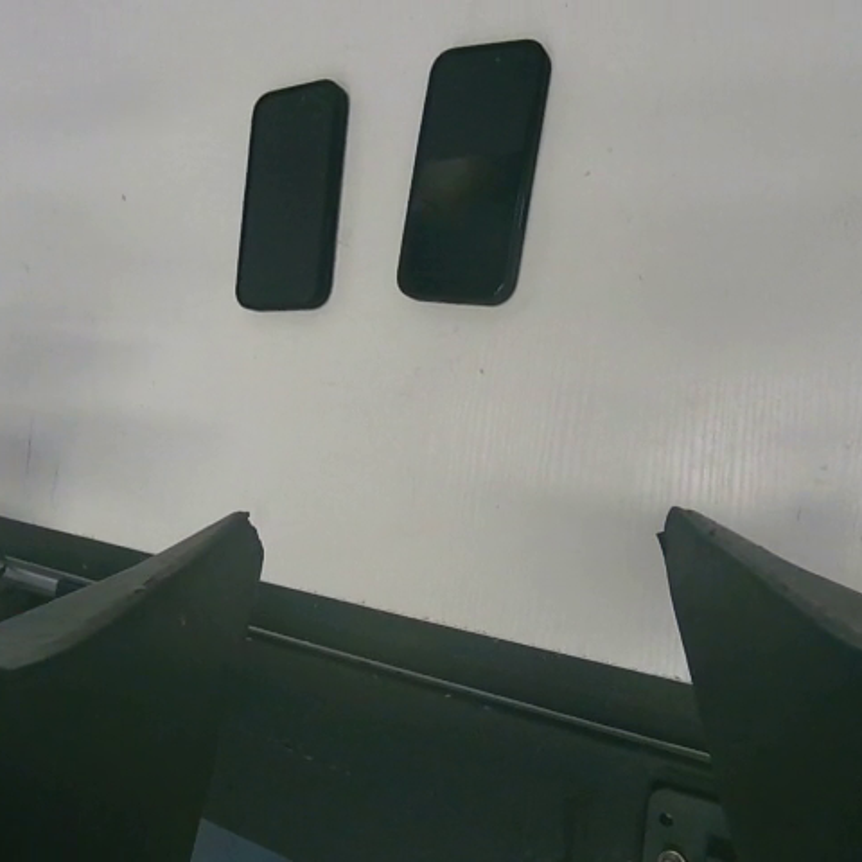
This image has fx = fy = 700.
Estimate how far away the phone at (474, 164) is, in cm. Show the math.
Actual size ≈ 15.0 cm
Edge pixels: (453, 303), (494, 44)
Size in pixels = sqrt((494 - 453)^2 + (303 - 44)^2) = 262 px
Distance = focal length * actual size / size in pixels = 700 * 15.0 / 262 = 40.1 cm
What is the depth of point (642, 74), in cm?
36.7
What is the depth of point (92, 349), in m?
0.55
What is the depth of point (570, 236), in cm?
38.0
